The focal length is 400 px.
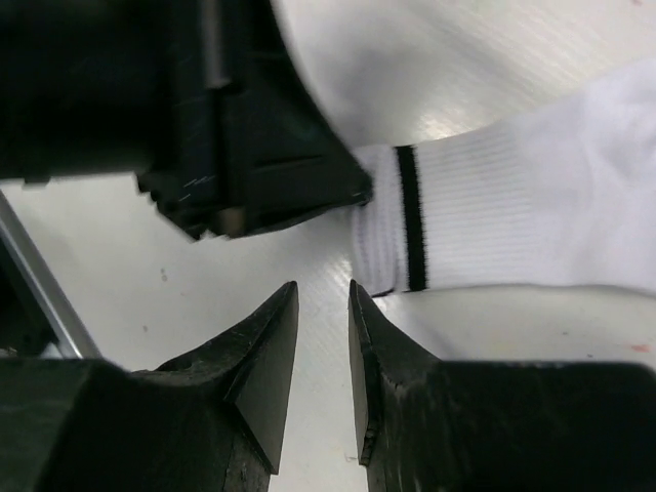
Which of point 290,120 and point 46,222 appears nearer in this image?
point 290,120

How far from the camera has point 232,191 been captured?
129mm

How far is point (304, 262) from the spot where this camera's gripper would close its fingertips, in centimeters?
8.0

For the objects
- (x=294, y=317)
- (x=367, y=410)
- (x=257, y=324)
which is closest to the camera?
(x=367, y=410)

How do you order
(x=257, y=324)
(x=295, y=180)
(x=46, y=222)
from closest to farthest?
(x=257, y=324), (x=295, y=180), (x=46, y=222)

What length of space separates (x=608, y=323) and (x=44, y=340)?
1.204 ft

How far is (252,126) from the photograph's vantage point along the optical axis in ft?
0.430

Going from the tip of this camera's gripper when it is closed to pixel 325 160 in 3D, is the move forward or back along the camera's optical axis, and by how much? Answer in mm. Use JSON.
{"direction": "forward", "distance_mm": 25}

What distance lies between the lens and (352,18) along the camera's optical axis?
222 mm

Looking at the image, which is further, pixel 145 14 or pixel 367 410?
pixel 145 14

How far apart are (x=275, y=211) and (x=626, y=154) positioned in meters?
0.151

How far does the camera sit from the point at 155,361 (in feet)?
0.884

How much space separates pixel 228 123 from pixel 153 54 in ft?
0.088

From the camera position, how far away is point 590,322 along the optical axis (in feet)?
0.567

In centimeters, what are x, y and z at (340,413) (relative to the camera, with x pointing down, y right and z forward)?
(9.1, 0.2, 21.6)

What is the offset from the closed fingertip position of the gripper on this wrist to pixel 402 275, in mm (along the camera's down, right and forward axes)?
(-3, 38, 52)

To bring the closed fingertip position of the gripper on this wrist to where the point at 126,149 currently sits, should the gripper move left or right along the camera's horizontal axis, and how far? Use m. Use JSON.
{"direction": "left", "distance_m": 0.058}

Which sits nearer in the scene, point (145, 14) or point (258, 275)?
point (145, 14)

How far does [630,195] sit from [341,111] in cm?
14.3

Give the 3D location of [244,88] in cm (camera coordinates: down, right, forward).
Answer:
(-4.8, -2.9, 12.5)

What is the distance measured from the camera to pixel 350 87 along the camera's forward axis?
0.221m

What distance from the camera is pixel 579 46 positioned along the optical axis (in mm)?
178

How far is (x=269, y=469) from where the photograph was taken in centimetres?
9.8

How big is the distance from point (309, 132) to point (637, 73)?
14.2cm

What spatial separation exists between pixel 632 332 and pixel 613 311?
0.43 inches

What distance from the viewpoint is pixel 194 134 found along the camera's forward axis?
0.116m

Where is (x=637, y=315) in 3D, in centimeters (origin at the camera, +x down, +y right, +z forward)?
(3.0, 12.6, 16.7)
